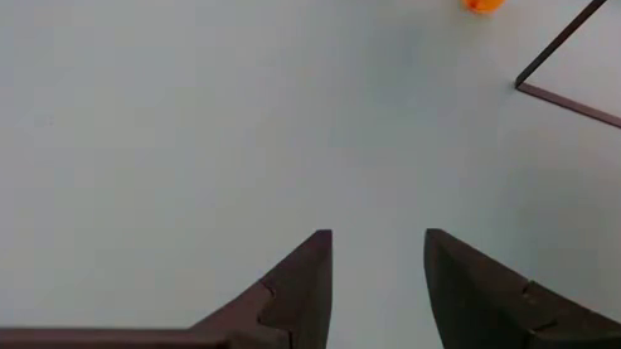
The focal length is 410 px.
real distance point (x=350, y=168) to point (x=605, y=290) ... 0.20 m
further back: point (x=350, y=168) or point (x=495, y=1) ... point (x=495, y=1)
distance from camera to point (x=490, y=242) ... 0.28 m
